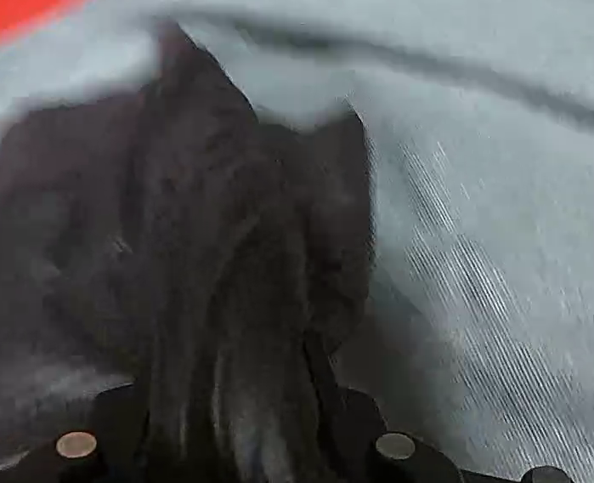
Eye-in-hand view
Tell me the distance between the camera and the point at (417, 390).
0.154 metres
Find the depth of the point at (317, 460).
0.089 metres
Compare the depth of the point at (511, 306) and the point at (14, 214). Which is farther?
the point at (14, 214)
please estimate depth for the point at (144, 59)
0.323 metres
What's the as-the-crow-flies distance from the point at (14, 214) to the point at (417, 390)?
0.172 metres
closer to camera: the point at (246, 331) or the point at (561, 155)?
the point at (246, 331)
